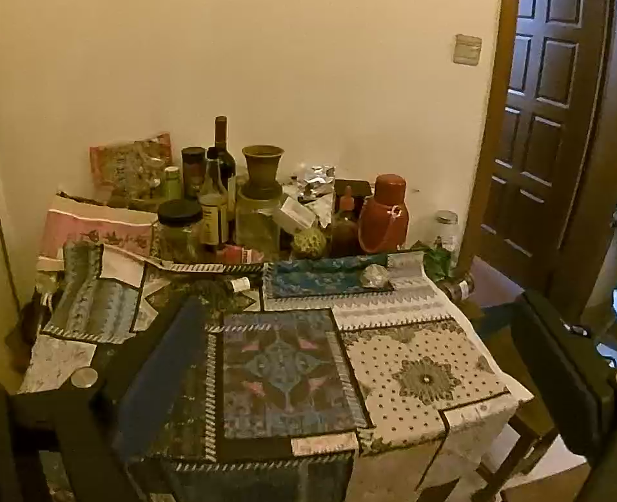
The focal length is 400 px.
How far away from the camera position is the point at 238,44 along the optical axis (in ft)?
2.859

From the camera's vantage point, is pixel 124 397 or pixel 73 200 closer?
pixel 124 397

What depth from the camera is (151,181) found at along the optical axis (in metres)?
0.957

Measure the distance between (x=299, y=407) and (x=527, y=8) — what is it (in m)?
2.077

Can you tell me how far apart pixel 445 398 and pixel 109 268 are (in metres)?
0.610

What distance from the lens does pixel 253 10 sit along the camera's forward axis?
831 mm

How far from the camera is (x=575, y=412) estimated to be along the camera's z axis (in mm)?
71

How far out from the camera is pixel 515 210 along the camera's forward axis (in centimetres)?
193.9

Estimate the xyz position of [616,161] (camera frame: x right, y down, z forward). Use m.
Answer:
(1.322, -0.337, 1.303)

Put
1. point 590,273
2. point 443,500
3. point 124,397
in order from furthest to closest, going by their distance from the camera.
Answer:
point 590,273
point 443,500
point 124,397

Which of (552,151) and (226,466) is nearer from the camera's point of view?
(226,466)

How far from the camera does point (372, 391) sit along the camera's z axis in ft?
1.805

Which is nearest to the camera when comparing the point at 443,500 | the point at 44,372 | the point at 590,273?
the point at 44,372

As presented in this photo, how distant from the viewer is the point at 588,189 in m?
1.483

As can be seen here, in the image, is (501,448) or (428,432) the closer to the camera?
(428,432)

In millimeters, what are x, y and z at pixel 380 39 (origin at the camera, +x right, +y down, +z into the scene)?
(178, -545, 911)

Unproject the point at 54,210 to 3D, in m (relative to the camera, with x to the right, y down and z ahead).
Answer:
(-0.543, -0.062, 0.717)

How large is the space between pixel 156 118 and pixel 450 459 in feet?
3.216

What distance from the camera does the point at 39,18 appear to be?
2.393ft

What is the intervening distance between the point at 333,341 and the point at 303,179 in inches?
20.57

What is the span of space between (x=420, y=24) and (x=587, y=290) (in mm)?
1490

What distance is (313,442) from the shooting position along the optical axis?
0.473 metres

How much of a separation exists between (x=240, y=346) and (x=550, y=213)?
5.711 ft
